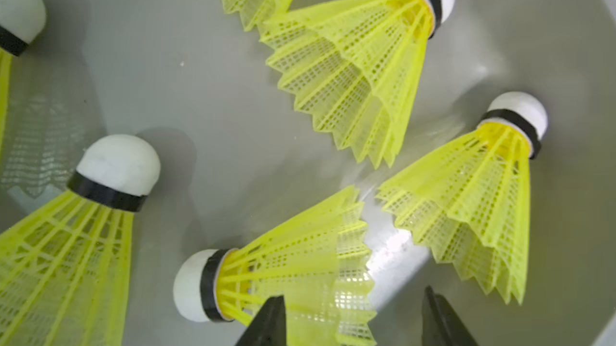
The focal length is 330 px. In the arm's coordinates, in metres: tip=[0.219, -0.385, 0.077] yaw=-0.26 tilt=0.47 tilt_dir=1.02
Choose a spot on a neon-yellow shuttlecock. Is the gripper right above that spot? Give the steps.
Neon-yellow shuttlecock: pixel (456, 197)
Going straight down, the gripper lands at: (343, 269)
Gap right in the image ~ 0.037 m
Gap up in the image ~ 0.029 m
Image right, in the arm's axes = (cos(yaw), sin(yaw)) = (cos(-0.26), sin(-0.26)) = (0.966, -0.257)
Image up, in the arm's axes = (-sin(yaw), cos(yaw)) = (0.257, 0.966)
Move = gap right * image right + gap up * image up = 0.037 * (0.966, -0.257) + 0.029 * (0.257, 0.966) = (0.043, 0.019) m
New position = tip + move = (0.219, -0.385) + (0.043, 0.019) = (0.262, -0.366) m
Length of the move = sqrt(0.043**2 + 0.019**2) = 0.047 m
Lined up (within 0.02 m)? 0.047 >= 0.02, so no
